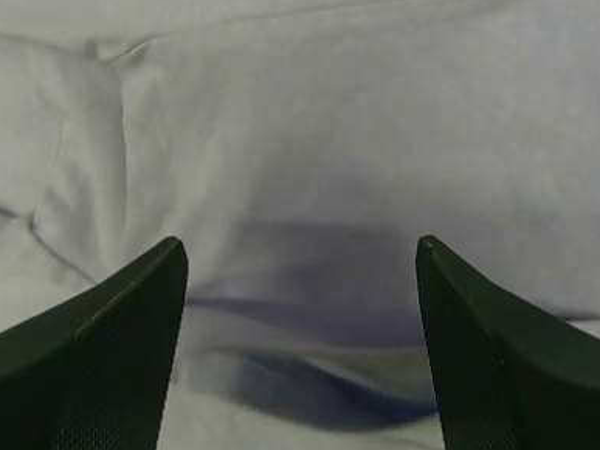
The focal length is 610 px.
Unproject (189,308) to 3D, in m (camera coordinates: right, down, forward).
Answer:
(-0.034, 0.025, 0.194)

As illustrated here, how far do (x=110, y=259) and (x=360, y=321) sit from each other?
0.080m

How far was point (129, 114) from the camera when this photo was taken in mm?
180

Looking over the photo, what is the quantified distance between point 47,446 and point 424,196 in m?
0.118

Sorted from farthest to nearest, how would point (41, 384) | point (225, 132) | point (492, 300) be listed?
point (225, 132), point (492, 300), point (41, 384)

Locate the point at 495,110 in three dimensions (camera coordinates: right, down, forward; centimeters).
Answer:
(5.3, -3.1, 16.0)

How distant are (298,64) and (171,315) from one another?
7.7cm

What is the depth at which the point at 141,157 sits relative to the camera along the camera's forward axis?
18.4 cm

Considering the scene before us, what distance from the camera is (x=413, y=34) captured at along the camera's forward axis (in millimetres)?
159

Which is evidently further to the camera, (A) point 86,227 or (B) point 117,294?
(A) point 86,227

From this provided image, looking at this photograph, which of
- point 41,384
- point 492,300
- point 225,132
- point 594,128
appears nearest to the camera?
point 41,384

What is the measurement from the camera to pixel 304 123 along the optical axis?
6.74 inches

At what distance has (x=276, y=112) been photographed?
0.565 ft

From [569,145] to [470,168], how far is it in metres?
0.027

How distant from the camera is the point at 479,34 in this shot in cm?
15.6

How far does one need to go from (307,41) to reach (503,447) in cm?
11.9

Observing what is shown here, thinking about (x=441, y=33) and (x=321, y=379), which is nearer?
(x=441, y=33)

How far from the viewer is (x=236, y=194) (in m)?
0.181

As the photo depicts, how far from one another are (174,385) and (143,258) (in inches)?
3.22

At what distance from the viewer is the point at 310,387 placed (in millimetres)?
192

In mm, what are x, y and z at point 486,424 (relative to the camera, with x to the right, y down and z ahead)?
(26, 28, 88)

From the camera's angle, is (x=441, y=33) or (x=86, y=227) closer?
(x=441, y=33)

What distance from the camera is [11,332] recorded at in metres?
0.095
